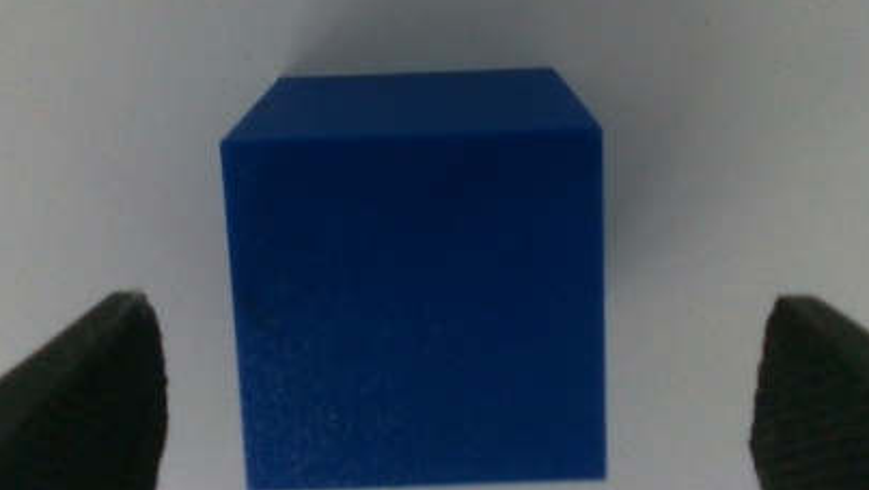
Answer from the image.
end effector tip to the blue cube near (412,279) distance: 2 centimetres
